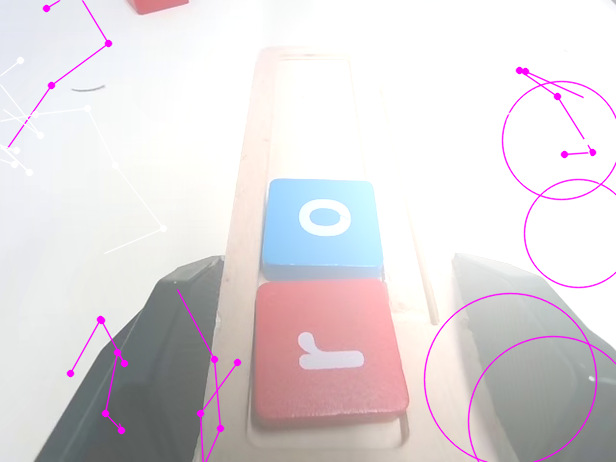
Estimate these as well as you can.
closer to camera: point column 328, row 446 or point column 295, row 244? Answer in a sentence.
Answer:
In the comparison between point column 328, row 446 and point column 295, row 244, the closer to the camera is point column 328, row 446.
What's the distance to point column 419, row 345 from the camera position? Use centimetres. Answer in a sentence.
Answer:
Point column 419, row 345 is at a depth of 9.1 cm.
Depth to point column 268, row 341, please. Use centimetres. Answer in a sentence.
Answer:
Point column 268, row 341 has a depth from the camera of 8.2 cm.
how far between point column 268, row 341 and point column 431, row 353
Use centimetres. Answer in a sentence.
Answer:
The estimated distance from point column 431, row 353 to point column 268, row 341 is 3.9 cm.
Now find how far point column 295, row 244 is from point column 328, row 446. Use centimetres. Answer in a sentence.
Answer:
distance from point column 328, row 446 to point column 295, row 244 is roughly 4.6 cm
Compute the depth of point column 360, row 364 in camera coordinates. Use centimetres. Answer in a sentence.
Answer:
Looking through the camera, point column 360, row 364 is about 7.9 cm away.
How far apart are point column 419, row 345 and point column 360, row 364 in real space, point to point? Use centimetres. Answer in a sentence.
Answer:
Taking depth into account, point column 419, row 345 and point column 360, row 364 are 1.9 cm apart.
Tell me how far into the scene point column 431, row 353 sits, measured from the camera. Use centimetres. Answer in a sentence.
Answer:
Looking through the camera, point column 431, row 353 is about 8.9 cm away.
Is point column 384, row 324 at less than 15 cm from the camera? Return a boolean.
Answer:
True
